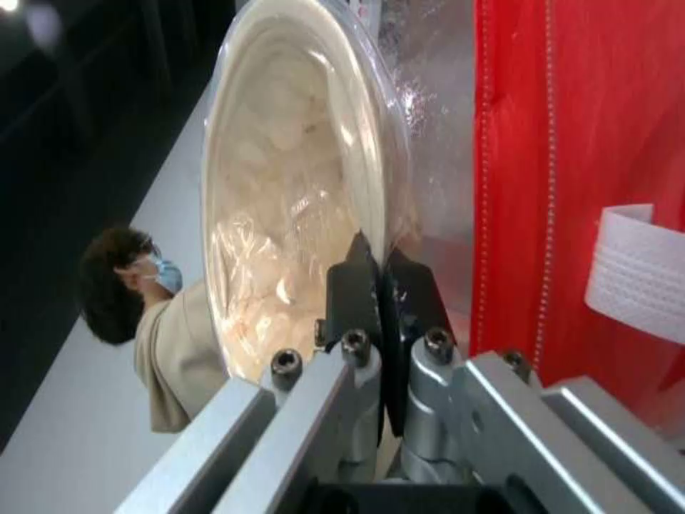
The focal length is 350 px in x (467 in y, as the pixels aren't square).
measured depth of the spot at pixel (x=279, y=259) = 0.7 ft
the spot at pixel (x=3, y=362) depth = 8.5 ft
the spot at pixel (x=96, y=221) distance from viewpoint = 10.9 ft
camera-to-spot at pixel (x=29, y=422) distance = 8.4 ft
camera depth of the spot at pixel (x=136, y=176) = 12.2 ft
